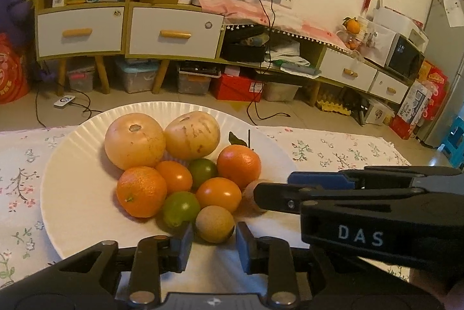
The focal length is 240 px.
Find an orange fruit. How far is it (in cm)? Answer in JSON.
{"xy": [141, 191], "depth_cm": 16.1}
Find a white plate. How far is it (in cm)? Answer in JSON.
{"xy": [82, 214], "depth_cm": 14.6}
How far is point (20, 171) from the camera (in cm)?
18.4
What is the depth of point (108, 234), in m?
0.148
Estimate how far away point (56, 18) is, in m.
0.627
